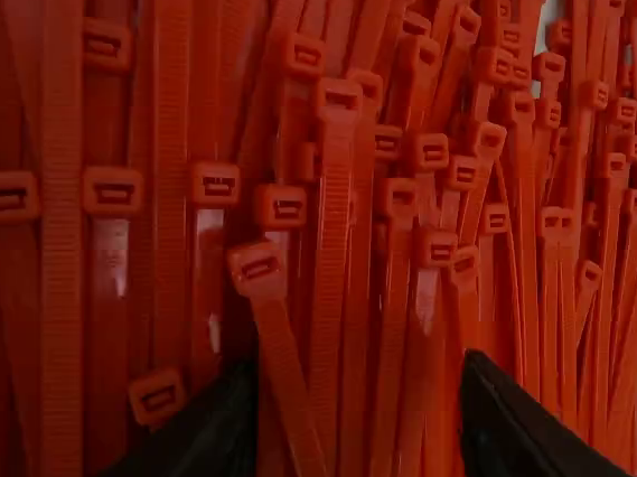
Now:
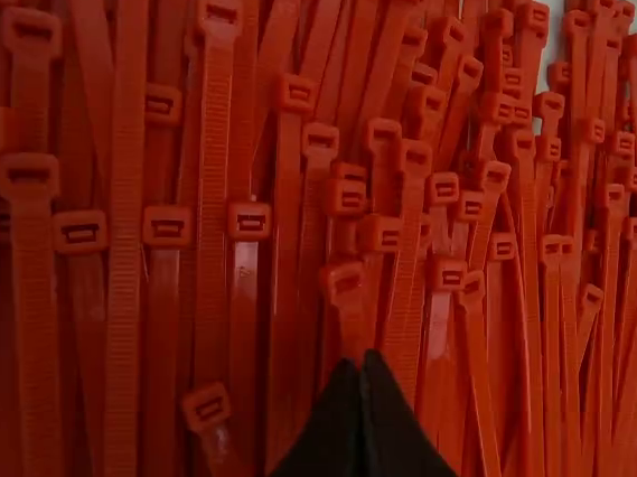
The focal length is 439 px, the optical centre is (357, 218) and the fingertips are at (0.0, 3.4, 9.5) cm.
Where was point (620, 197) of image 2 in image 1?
[622, 167]
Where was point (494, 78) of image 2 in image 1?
[491, 33]
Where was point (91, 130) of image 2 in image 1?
[16, 74]
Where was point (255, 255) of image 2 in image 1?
[221, 225]
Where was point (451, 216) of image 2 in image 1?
[441, 184]
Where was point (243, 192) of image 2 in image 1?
[208, 151]
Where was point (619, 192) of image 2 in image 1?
[621, 161]
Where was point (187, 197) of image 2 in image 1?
[139, 157]
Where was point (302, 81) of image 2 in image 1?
[278, 23]
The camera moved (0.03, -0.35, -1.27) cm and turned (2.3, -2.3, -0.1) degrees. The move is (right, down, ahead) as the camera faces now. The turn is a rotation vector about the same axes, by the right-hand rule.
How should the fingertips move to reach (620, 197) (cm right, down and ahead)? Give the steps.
Same point in image 1: (622, 167)
Lens distortion: small
With the camera's turn undone = (622, 167) rotated by (-2.3, 2.3, 0.1) degrees = (646, 184)
Shift in x = 646 − 620 = 26 px
Pixels from centre = 646 − 357 = 289 px
Depth = (focal length × move right − pixels from centre × move ahead) ÷ shift = (439 × 0.03 − 289 × (-1.27)) ÷ 26 = (13.17 − (-367.03)) ÷ 26 = 380.2 ÷ 26 = 14.6 cm
Right of the camera = (x − centre x) × depth ÷ focal length = (620 − 357) × 14.6 ÷ 439 = 8.7 cm
Down from the camera = (y − centre y) × depth ÷ focal length = (197 − 218) × 14.6 ÷ 439 = -0.7 cm
Offset = (right, down, depth) − fingertips = (8.7, -0.7, 14.6) − (0.0, 3.4, 9.5) = (8.7, -4.1, 5.1) cm
Would the fingertips close on that exact spot? no
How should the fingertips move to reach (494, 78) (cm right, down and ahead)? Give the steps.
Same point in image 1: (491, 33)
Lens distortion: small
With the camera's turn undone = (491, 33) rotated by (-2.3, 2.3, 0.1) degrees = (509, 51)
Shift in y = 51 − 78 = -27 px
Pixels from centre = 51 − 218 = -167 px
Depth = (focal length × move down − pixels from centre × move ahead) ÷ shift = (439 × (-0.35) − (-167) × (-1.27)) ÷ (-27) = (-153.65 − 212.09) ÷ (-27) = -365.74 ÷ (-27) = 13.5 cm
Right of the camera = (x − centre x) × depth ÷ focal length = (494 − 357) × 13.5 ÷ 439 = 4.2 cm
Down from the camera = (y − centre y) × depth ÷ focal length = (78 − 218) × 13.5 ÷ 439 = -4.3 cm
Offset = (right, down, depth) − fingertips = (4.2, -4.3, 13.5) − (0.0, 3.4, 9.5) = (4.2, -7.7, 4.0) cm
Would the fingertips close on that exact spot? no
